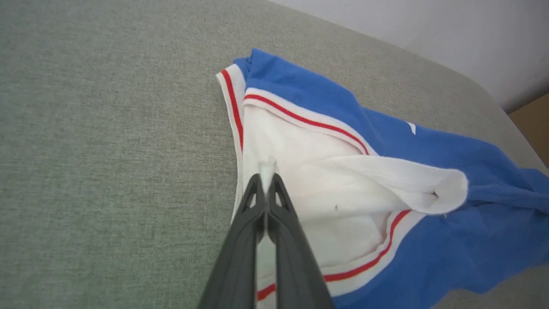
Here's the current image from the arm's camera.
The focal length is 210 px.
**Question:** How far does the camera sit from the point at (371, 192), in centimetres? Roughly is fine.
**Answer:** 15

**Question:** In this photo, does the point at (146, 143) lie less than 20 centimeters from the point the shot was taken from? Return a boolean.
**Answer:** True

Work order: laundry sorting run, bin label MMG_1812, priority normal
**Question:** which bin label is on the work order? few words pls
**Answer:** Bin label MMG_1812

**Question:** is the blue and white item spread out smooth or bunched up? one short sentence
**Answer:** It's bunched up and creased.

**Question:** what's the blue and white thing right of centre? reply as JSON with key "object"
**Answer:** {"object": "garment"}

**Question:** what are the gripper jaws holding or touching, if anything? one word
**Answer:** Fabric

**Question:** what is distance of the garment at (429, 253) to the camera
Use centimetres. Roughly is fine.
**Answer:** 16

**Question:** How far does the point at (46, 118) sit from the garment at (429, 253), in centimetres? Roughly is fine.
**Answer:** 28

